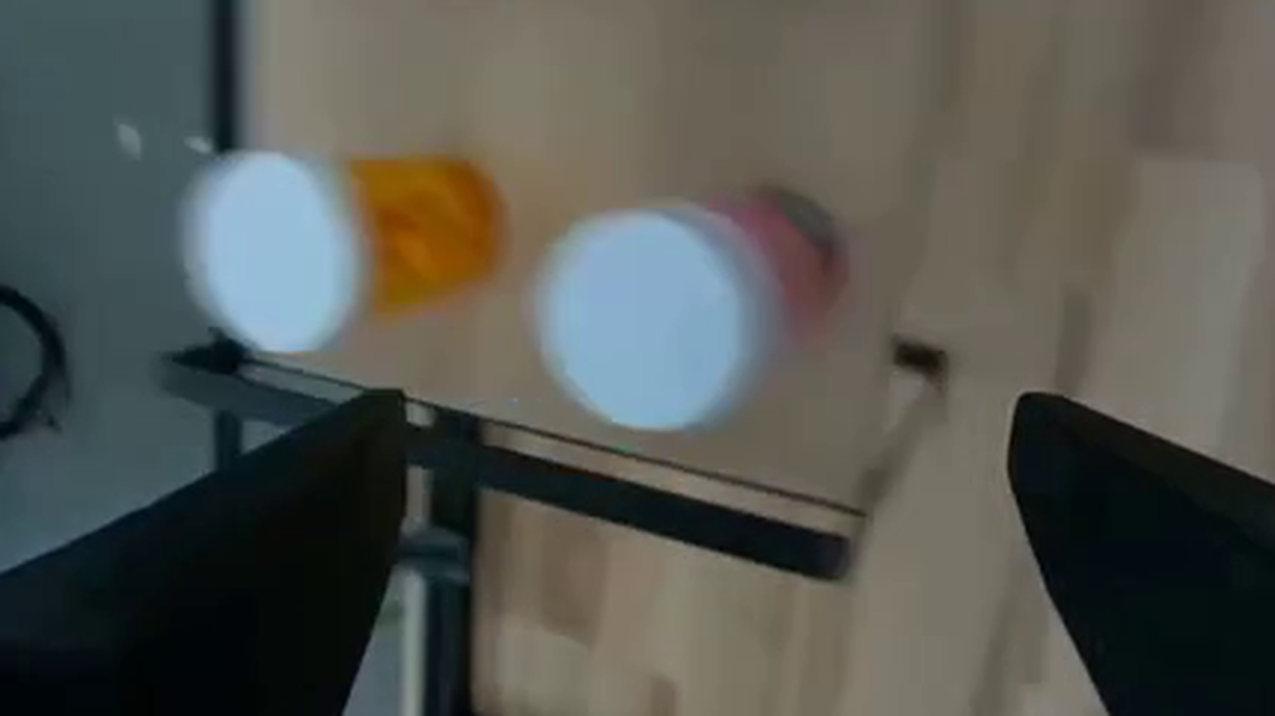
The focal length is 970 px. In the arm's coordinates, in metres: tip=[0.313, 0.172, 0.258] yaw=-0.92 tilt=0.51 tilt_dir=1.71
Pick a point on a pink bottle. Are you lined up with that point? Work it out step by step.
Pink bottle: at (667, 313)
Spot straight below the gripper: (1001, 256)
Offset right in the picture ≈ -0.030 m
Offset up in the picture ≈ 0.007 m (as if seen from straight overhead; perspective puts the point's pixel below the landing spot)
Picture right, in the arm's axes = (cos(yaw), sin(yaw)) = (cos(-0.92), sin(-0.92)) = (0.606, -0.796)
Picture up, in the arm's axes = (-sin(yaw), cos(yaw)) = (0.796, 0.606)
Move = offset right × picture right + offset up × picture up = -0.030 × (0.606, -0.796) + 0.007 × (0.796, 0.606) = (-0.013, 0.028) m
Target = tip + move = (0.313, 0.172) + (-0.013, 0.028) = (0.300, 0.200) m
Distance to move = √((-0.013)² + 0.028²) = 0.031 m
Lined up (within 0.02 m)? 0.031 ≥ 0.02, so no
